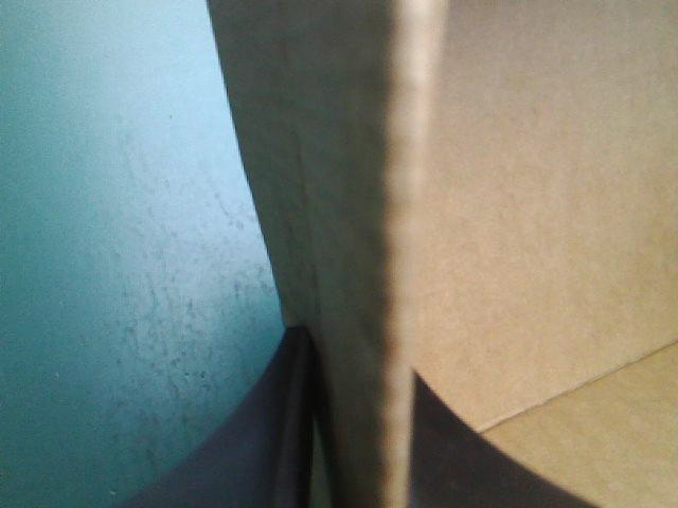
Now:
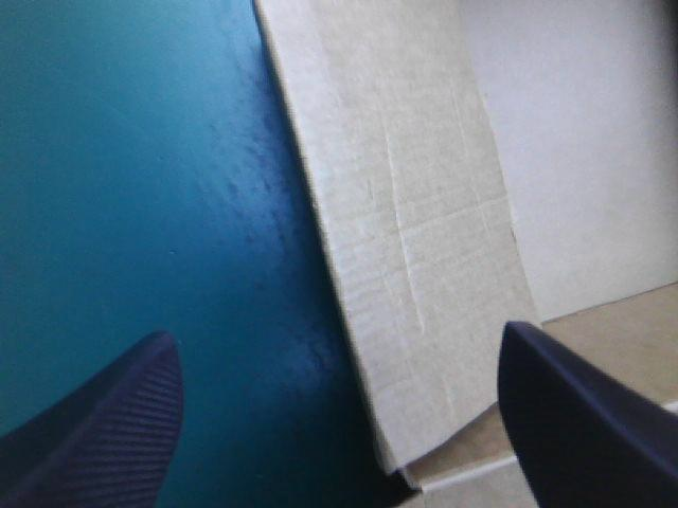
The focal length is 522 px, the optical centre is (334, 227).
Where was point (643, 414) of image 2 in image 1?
on the gripper
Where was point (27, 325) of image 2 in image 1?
out of view
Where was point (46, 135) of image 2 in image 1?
out of view
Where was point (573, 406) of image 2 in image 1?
on the gripper
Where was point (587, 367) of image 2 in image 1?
on the gripper
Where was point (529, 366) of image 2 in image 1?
on the gripper
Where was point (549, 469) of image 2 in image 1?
on the gripper
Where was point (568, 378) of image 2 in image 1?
on the gripper
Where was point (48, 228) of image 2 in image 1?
out of view
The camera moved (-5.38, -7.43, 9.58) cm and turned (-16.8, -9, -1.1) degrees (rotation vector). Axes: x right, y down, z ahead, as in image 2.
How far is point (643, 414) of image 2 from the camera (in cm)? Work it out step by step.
Match in image 1: it moves with the camera, so can't triangulate
Estimated depth ≈ 7.9 cm
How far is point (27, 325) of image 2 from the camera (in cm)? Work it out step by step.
Match in image 1: out of view, so can't triangulate
Estimated depth ≈ 24.4 cm
